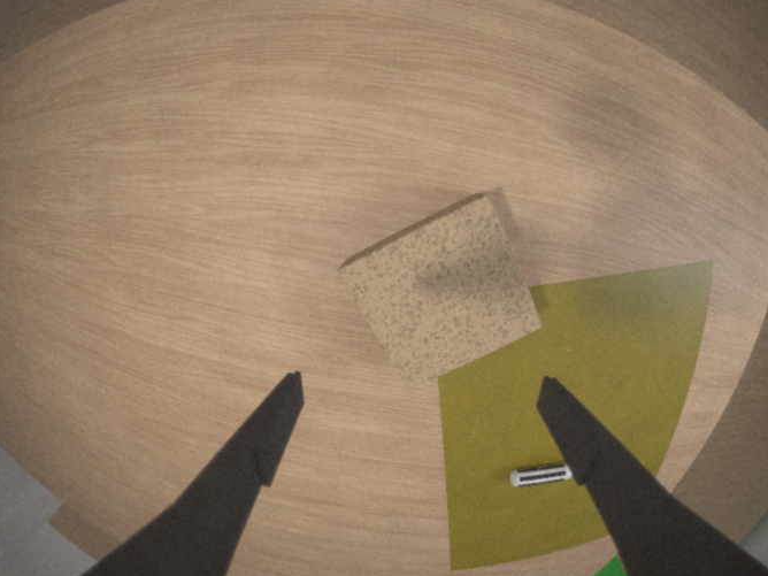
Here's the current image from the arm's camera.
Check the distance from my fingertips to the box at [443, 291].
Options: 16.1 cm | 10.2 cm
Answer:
10.2 cm
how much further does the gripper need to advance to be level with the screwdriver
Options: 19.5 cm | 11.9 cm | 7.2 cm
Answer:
11.9 cm
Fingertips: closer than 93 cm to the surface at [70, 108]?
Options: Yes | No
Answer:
Yes
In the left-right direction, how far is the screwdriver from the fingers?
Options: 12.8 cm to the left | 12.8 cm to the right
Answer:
12.8 cm to the right
